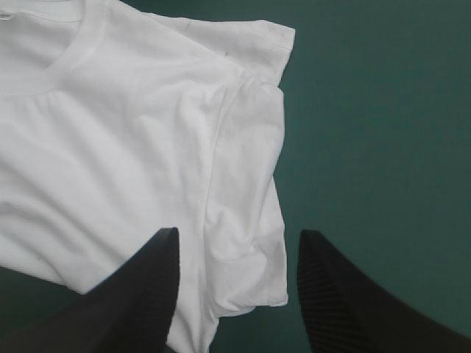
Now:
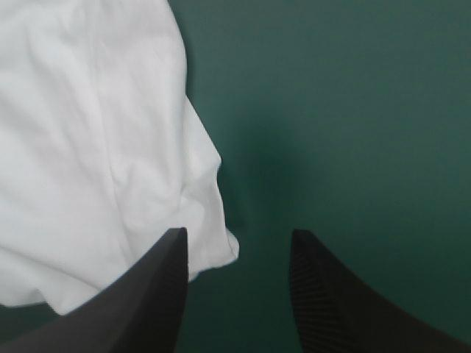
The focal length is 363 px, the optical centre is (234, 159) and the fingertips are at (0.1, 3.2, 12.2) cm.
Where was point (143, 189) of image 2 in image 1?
[227, 231]
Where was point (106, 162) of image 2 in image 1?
[204, 203]
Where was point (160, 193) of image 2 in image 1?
[238, 238]
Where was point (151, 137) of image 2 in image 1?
[242, 194]
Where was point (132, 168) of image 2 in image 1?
[222, 214]
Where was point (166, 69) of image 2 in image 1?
[269, 149]
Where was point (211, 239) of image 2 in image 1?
[272, 282]
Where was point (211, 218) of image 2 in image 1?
[274, 266]
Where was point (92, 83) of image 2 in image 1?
[212, 144]
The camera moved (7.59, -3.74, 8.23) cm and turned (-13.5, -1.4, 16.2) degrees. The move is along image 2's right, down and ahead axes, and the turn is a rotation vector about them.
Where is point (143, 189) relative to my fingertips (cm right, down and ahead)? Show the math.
Match in image 1: (227, 231)
Lens distortion: small
Without the rotation = (227, 231) rotated by (13.5, 1.4, -16.2) degrees = (244, 144)
Disparity in x = 244 - 143 = 101 px
Pixels from centre = 244 - 234 = 10 px
Depth = (focal length * move right - pixels from centre * move ahead) / disparity = (363 * 7.59 - 10 * 8.23) / 101 = (2755.17 - 82.3) / 101 = 2672.87 / 101 = 26.5 cm
Right of the camera = (x - centre x) * depth / focal length = (143 - 234) * 26.5 / 363 = -6.6 cm
Down from the camera = (y - centre y) * depth / focal length = (189 - 159) * 26.5 / 363 = 2.2 cm
Offset = (right, down, depth) - fingertips = (-6.6, 2.2, 26.5) - (0.1, 3.2, 12.2) = (-6.7, -1.0, 14.3) cm
Would the fingertips close on that exact spot? no
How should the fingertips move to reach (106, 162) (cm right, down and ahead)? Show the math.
Match in image 1: (204, 203)
Lens distortion: small
Without the rotation = (204, 203) rotated by (13.5, 1.4, -16.2) degrees = (214, 124)
Disparity in x = 214 - 106 = 108 px
Pixels from centre = 214 - 234 = -20 px
Depth = (focal length * move right - pixels from centre * move ahead) / disparity = (363 * 7.59 - (-20) * 8.23) / 108 = (2755.17 - (-164.6)) / 108 = 2919.77 / 108 = 27.0 cm
Right of the camera = (x - centre x) * depth / focal length = (106 - 234) * 27.0 / 363 = -9.5 cm
Down from the camera = (y - centre y) * depth / focal length = (162 - 159) * 27.0 / 363 = 0.2 cm
Offset = (right, down, depth) - fingertips = (-9.5, 0.2, 27.0) - (0.1, 3.2, 12.2) = (-9.6, -3.0, 14.8) cm
Would the fingertips close on that exact spot? no
